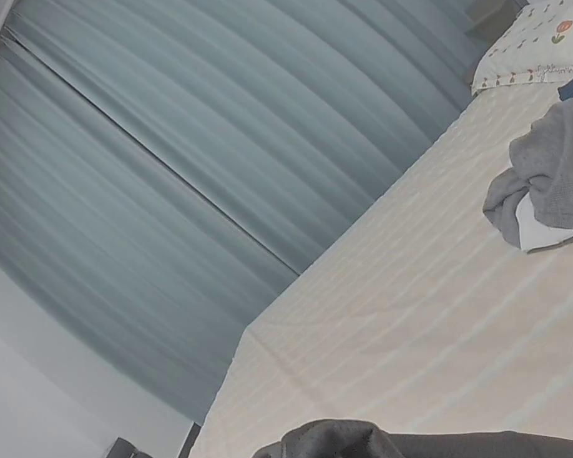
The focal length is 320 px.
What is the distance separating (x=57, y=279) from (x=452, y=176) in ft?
8.273

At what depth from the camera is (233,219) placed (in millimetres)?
1752

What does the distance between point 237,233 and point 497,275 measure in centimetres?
146.5

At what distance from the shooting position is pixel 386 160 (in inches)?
61.69

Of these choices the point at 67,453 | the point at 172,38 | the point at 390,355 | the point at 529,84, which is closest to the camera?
the point at 390,355

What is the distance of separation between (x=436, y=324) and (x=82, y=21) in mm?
2215

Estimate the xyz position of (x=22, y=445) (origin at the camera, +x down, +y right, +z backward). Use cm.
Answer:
(144.3, -188.6, -154.3)

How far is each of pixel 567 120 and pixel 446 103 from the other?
1.257 m

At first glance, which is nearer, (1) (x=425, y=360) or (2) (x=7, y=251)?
(1) (x=425, y=360)

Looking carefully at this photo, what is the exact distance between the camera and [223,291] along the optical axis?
1.897 m

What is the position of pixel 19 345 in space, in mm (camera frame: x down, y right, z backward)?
(780, -1954, -1824)

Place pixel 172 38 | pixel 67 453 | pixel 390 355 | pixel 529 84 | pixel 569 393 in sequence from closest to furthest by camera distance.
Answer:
pixel 569 393
pixel 390 355
pixel 529 84
pixel 172 38
pixel 67 453

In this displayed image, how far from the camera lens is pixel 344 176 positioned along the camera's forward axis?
1617mm

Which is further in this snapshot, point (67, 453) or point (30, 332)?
point (30, 332)

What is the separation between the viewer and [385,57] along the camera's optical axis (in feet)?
4.710

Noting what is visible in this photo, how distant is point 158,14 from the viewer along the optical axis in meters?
1.482

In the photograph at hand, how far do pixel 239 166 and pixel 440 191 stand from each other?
108.5 cm

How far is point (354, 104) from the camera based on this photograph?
4.972 feet

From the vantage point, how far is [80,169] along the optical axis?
1.782 meters

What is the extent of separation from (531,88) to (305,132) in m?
1.017

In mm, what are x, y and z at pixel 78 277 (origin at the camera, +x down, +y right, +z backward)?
(304, -1477, -2027)

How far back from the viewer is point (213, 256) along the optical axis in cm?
183.6

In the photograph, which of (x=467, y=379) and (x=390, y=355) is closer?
(x=467, y=379)
